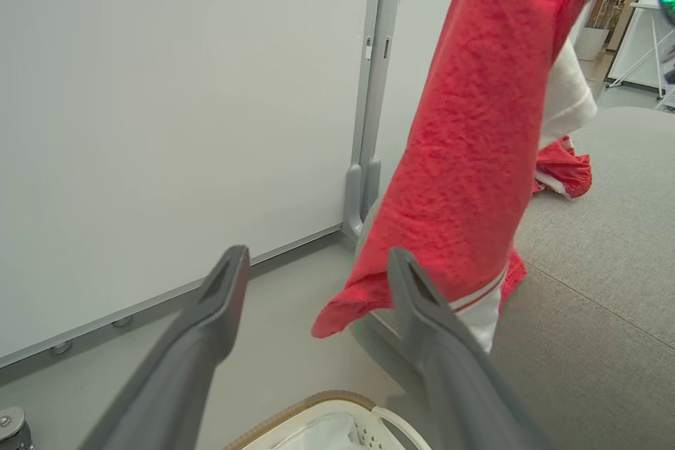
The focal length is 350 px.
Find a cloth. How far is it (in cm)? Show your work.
Position in the image: (455, 201)
Endpoints: (407, 146), (529, 198)
Size in pixels = sqrt((529 - 407)^2 + (198 - 146)^2) = 133 px
Actual size ≈ 8.0 cm
Depth = focal length * actual size / size in pixels = 350 * 8.0 / 133 = 21.1 cm
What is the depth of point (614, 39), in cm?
299.5
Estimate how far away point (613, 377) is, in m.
0.332
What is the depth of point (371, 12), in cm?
66.4
